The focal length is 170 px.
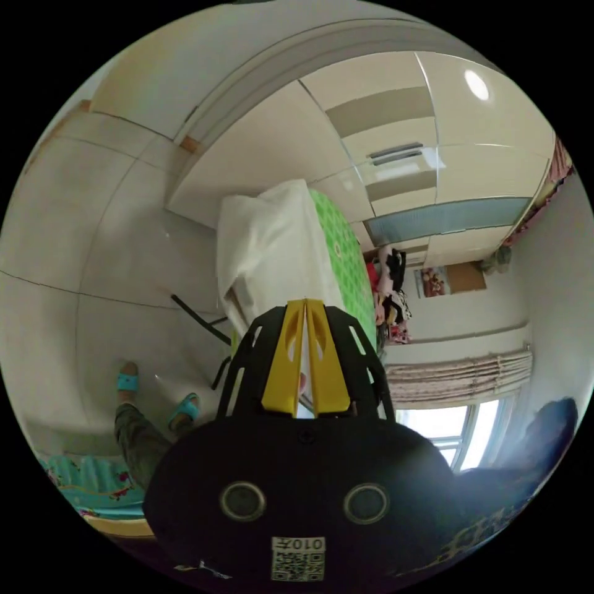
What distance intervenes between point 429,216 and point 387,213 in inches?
15.85

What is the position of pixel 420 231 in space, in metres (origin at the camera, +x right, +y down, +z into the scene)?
(1.149, -0.678, 1.325)

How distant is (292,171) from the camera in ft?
2.596

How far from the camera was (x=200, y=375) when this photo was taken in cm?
106.9

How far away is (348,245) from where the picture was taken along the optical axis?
87.0 cm

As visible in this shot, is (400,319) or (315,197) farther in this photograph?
(400,319)

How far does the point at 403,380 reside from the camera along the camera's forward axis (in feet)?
7.067

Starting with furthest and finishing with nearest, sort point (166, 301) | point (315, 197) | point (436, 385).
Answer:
point (436, 385) > point (166, 301) > point (315, 197)

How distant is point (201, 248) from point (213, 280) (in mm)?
267

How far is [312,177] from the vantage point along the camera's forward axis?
846mm

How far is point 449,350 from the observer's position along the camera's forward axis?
2022mm

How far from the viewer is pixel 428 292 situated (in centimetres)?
243.0

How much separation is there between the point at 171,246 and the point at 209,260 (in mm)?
316

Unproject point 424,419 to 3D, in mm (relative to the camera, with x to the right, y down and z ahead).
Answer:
(2297, 2129, 2262)

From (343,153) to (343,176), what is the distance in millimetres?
165

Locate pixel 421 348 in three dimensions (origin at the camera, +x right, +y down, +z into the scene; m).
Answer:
(1.927, 0.707, 2.280)

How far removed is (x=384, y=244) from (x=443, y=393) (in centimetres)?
232.0

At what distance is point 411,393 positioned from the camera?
209.6 centimetres

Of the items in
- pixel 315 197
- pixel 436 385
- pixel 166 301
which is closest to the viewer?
pixel 315 197

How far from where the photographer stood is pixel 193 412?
0.943m

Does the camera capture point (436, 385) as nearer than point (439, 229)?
No

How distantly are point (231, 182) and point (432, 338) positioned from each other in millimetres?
3184
